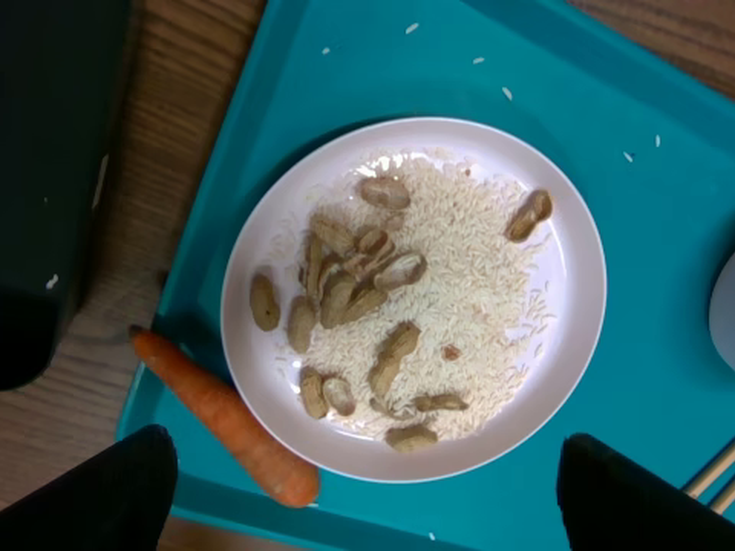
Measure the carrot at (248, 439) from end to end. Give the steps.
Actual size ~ 12.5 cm
Edges: (130, 328), (313, 500)
Apparent size = sqrt((313 - 130)**2 + (500 - 328)**2) = 251 px
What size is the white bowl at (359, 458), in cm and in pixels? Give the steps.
Actual size ~ 18.4 cm
Edges: (222, 299), (604, 299)
Apparent size = 604 - 222 = 382 px
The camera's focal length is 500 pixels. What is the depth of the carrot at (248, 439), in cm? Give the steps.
Depth = focal length * actual size / apparent size = 500 * 12.5 / 251 = 24.9 cm
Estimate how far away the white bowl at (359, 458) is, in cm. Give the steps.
Depth = focal length * actual size / apparent size = 500 * 18.4 / 382 = 24.1 cm
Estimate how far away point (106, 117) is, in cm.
19.7
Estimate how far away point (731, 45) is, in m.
0.239
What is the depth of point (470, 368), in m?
0.262
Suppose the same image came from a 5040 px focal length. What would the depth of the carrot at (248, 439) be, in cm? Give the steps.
Depth = focal length * actual size / apparent size = 5040 * 12.5 / 251 = 251.0 cm
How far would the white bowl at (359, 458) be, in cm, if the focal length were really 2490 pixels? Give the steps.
Depth = focal length * actual size / apparent size = 2490 * 18.4 / 382 = 119.9 cm
